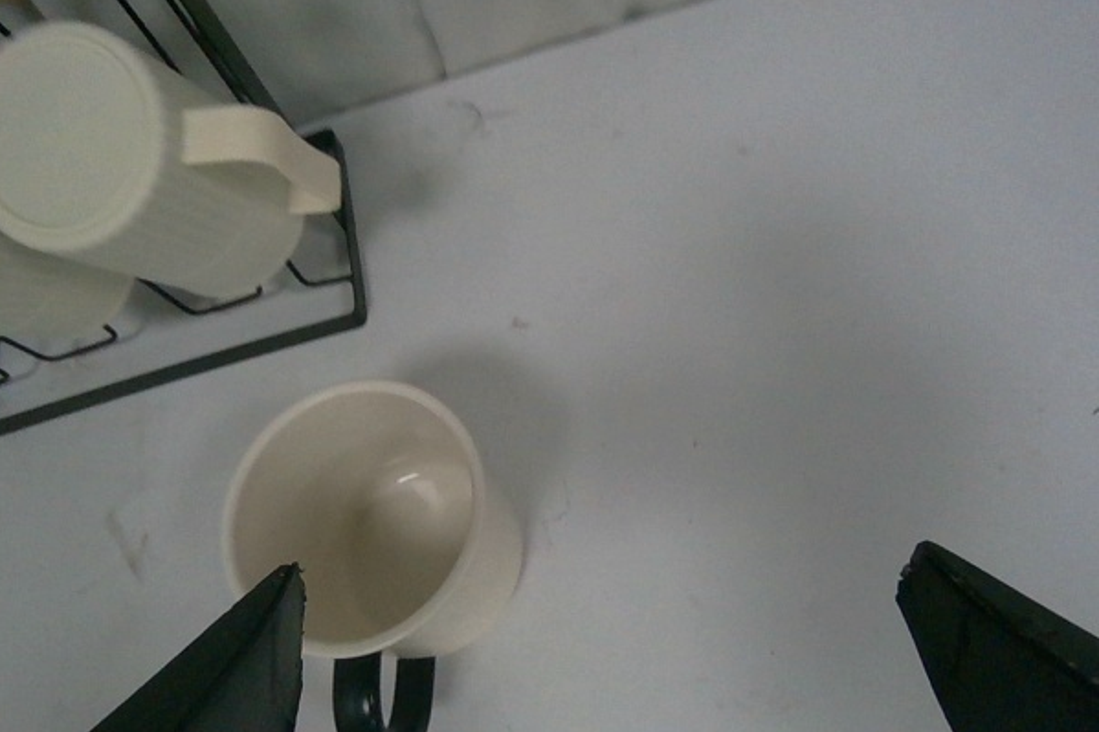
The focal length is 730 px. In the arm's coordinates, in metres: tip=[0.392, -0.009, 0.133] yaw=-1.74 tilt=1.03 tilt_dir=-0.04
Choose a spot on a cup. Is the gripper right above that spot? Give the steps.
Cup: pixel (362, 487)
Spot straight below the gripper: (642, 713)
Gap right in the picture ≈ -0.119 m
Gap up in the picture ≈ 0.095 m
Picture right, in the arm's axes = (cos(yaw), sin(yaw)) = (cos(-1.74), sin(-1.74)) = (-0.168, -0.986)
Picture up, in the arm's axes = (-sin(yaw), cos(yaw)) = (0.986, -0.168)
Move = gap right × picture right + gap up × picture up = -0.119 × (-0.168, -0.986) + 0.095 × (0.986, -0.168) = (0.114, 0.101) m
Goal = tip + move = (0.392, -0.009) + (0.114, 0.101) = (0.506, 0.092) m
Length of the move = √(0.114² + 0.101²) = 0.152 m
Lined up (within 0.02 m)? 0.152 ≥ 0.02, so no
